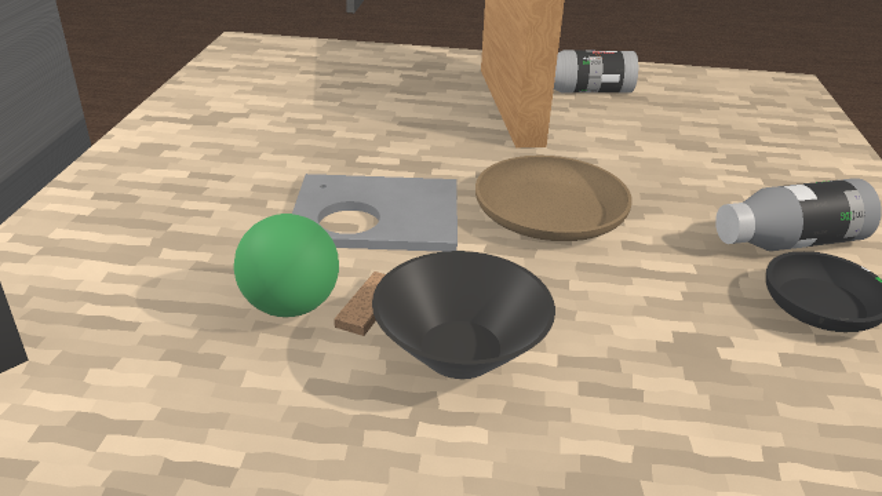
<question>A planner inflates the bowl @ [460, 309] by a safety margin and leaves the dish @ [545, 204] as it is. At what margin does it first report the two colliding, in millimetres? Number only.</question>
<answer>80</answer>
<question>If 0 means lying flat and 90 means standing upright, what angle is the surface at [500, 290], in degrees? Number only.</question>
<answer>52</answer>
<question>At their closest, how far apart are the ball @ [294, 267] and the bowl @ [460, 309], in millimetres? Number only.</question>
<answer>33</answer>
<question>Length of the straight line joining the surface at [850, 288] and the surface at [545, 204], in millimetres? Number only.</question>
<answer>232</answer>
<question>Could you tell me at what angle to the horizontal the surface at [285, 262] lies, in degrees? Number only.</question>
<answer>52</answer>
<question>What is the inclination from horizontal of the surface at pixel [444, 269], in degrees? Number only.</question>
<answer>53</answer>
